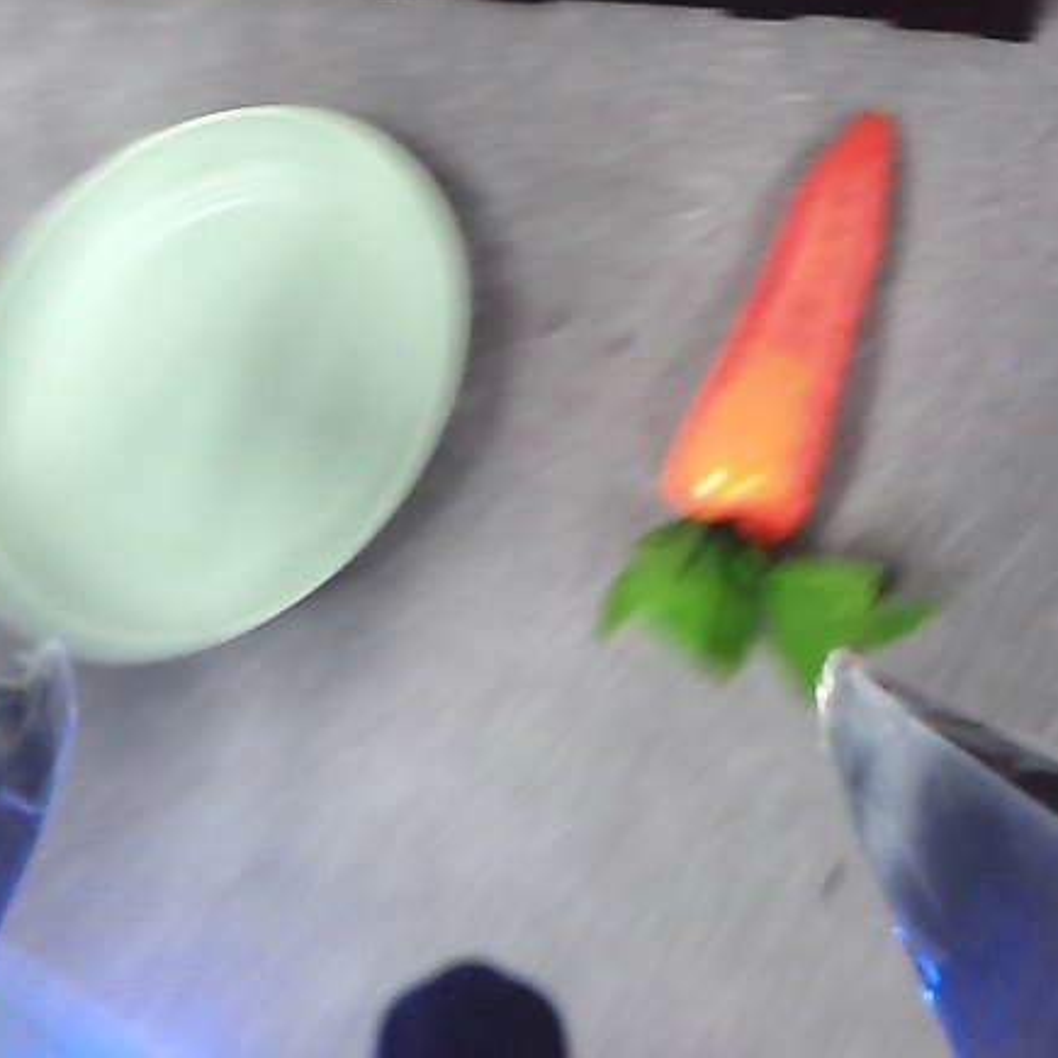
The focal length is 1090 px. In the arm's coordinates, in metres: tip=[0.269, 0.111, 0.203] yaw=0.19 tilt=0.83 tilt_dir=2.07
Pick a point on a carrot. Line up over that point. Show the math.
Carrot: at (745, 456)
Going straight down, the gripper lands at: (665, 832)
Offset right in the picture ≈ 0.033 m
Offset up in the picture ≈ 0.091 m
Picture right, in the arm's axes = (cos(yaw), sin(yaw)) = (cos(0.19), sin(0.19)) = (0.982, 0.189)
Picture up, in the arm's axes = (-sin(yaw), cos(yaw)) = (-0.189, 0.982)
Move = offset right × picture right + offset up × picture up = 0.033 × (0.982, 0.189) + 0.091 × (-0.189, 0.982) = (0.015, 0.096) m
New position = tip + move = (0.269, 0.111) + (0.015, 0.096) = (0.284, 0.207) m
Distance to move = √(0.015² + 0.096²) = 0.097 m
Lined up before moving (within 0.02 m)? 0.097 ≥ 0.02, so no
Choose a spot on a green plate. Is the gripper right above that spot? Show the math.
Green plate: at (205, 370)
Going straight down, the gripper lands at: (665, 832)
Offset right in the picture ≈ -0.157 m
Offset up in the picture ≈ 0.166 m
Picture right, in the arm's axes = (cos(yaw), sin(yaw)) = (cos(0.19), sin(0.19)) = (0.982, 0.189)
Picture up, in the arm's axes = (-sin(yaw), cos(yaw)) = (-0.189, 0.982)
Move = offset right × picture right + offset up × picture up = -0.157 × (0.982, 0.189) + 0.166 × (-0.189, 0.982) = (-0.186, 0.133) m
New position = tip + move = (0.269, 0.111) + (-0.186, 0.133) = (0.083, 0.244) m
Distance to move = √((-0.186)² + 0.133²) = 0.229 m
Lined up (within 0.02 m)? 0.229 ≥ 0.02, so no
